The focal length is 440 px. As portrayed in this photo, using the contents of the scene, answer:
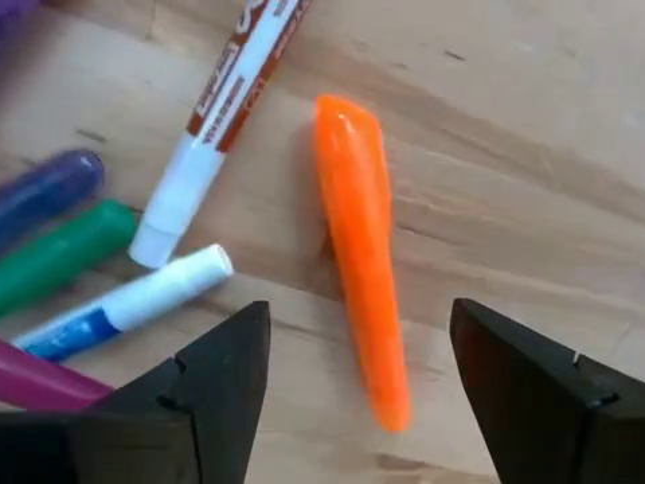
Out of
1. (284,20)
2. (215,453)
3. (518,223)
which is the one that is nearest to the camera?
(215,453)

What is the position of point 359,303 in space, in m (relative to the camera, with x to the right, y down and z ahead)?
(0.009, 0.015, 0.110)

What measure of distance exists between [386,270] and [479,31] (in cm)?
6.0

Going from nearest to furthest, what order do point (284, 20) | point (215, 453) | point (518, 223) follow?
point (215, 453), point (284, 20), point (518, 223)

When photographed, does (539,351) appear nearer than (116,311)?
Yes

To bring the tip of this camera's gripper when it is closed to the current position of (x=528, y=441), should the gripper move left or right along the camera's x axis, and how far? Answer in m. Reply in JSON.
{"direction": "right", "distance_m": 0.025}

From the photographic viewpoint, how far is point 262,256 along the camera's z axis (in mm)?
111

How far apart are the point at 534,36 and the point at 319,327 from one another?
0.291 feet

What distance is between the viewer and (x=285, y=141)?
0.103 m

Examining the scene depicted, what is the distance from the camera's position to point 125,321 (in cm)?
10.5

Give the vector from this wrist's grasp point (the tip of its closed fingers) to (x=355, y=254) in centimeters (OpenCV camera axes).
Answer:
(-0.3, -1.6, -0.4)

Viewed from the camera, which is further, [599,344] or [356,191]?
[599,344]

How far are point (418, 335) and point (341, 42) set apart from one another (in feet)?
0.258

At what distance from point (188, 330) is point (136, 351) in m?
0.015

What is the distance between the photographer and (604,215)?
0.382 ft

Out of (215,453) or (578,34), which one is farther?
(578,34)

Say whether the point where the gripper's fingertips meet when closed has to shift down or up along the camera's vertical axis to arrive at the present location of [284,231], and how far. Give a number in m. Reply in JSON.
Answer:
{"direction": "up", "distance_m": 0.021}

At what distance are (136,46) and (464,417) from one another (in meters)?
0.133

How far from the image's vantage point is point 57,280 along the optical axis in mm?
100

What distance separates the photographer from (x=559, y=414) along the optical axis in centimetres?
6.5

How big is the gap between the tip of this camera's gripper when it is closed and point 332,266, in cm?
1.5

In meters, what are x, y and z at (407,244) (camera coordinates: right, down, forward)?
(0.022, 0.001, 0.114)

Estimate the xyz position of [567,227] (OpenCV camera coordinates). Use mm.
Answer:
(66, -4, 117)

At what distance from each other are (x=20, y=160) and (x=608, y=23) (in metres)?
0.140

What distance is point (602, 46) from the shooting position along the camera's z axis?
0.103 metres

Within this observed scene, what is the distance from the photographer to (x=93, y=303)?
0.105 meters

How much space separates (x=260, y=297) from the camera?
0.375 feet
